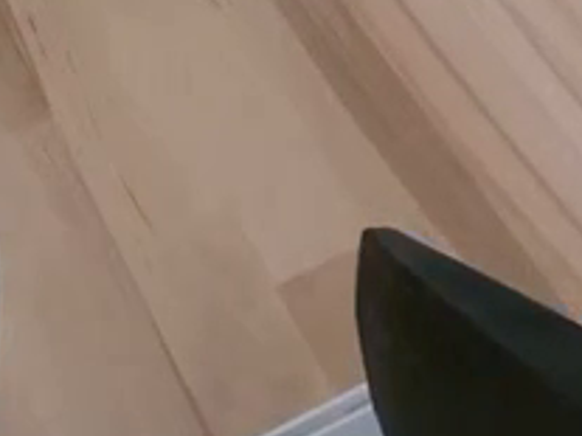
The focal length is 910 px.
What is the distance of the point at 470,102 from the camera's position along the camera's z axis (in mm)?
400

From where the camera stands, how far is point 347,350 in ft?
1.147

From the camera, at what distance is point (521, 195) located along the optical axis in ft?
1.265

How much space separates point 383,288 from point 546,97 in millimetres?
324

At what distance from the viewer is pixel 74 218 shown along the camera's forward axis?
352 millimetres

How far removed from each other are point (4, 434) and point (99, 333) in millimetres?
49

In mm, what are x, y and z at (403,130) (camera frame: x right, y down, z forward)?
(44, -36, 389)

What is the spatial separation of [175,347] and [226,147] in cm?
8.5

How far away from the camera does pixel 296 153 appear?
0.378m

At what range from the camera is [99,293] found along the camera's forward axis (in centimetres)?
34.2

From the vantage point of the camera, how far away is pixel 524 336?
0.276ft

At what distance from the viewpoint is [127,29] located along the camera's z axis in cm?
39.0

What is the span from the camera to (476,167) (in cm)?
38.8

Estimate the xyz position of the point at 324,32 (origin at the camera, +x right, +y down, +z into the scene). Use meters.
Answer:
(0.013, -0.081, 0.403)

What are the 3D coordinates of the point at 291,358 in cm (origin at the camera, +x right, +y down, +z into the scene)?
(-0.2, 5.0, 34.5)
